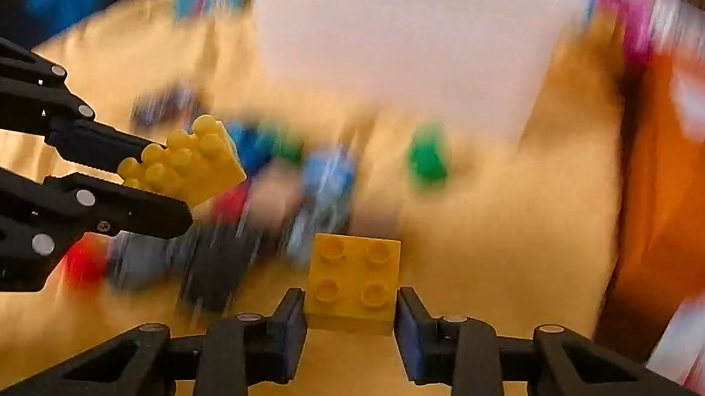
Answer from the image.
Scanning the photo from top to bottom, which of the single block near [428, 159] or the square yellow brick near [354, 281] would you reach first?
the single block
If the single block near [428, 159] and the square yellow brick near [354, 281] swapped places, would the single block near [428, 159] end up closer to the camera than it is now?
yes
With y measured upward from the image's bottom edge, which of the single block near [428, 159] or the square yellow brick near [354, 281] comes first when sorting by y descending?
the single block
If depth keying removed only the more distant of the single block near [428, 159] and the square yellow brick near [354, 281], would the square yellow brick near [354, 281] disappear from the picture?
no
